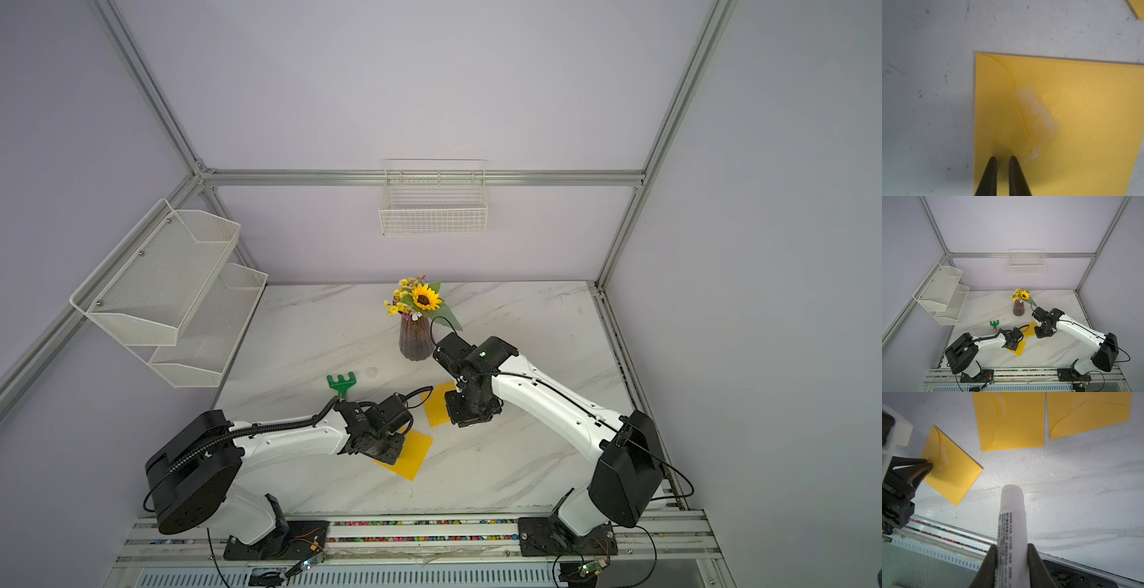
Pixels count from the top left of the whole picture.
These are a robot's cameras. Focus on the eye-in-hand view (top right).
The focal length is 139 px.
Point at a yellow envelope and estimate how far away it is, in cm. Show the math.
Position in the image: (1078, 124)
Edges: (974, 131), (1140, 143)
Apparent size = √((1140 − 974)² + (143 − 131)²) = 166 px
Real size ≈ 11.0 cm
Depth = focal length × real size ÷ apparent size = 139 × 11.0 ÷ 166 = 9.2 cm
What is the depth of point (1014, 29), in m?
0.079
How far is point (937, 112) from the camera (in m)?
0.090
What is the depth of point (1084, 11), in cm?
7.6
